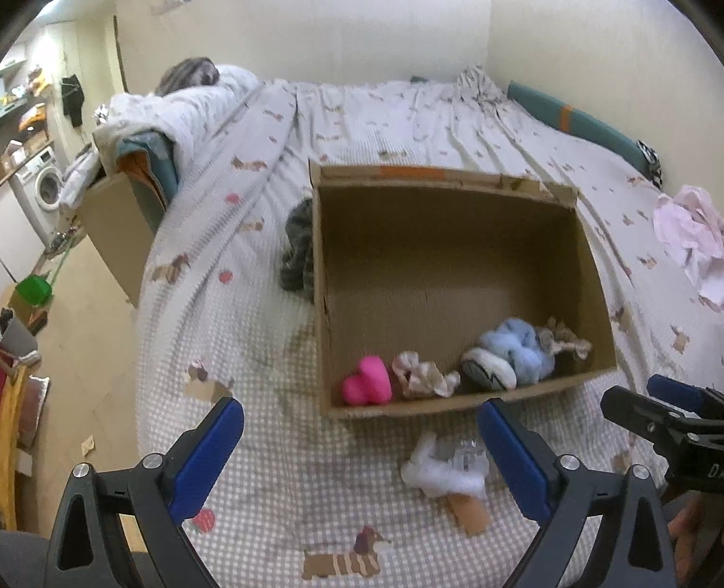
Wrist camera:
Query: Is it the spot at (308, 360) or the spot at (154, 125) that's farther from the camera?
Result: The spot at (154, 125).
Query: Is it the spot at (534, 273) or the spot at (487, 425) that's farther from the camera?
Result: The spot at (534, 273).
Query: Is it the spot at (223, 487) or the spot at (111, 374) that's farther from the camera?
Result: The spot at (111, 374).
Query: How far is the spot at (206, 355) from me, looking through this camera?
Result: 28.9 centimeters.
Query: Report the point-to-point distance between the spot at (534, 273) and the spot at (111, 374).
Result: 128.9 centimeters.
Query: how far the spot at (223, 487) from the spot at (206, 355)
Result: 14.5 centimeters.
